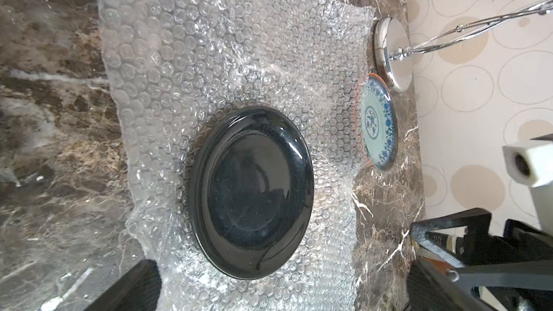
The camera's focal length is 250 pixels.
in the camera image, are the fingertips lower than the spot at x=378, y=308 no
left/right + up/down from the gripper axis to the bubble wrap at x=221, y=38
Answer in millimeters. 58mm to the left; 53mm up
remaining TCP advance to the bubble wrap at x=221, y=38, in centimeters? 19.4cm
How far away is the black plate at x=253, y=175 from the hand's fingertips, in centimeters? 16.3cm
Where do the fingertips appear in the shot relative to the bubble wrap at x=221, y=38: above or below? below
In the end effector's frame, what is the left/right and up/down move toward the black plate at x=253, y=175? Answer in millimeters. 28mm to the left; 65mm down
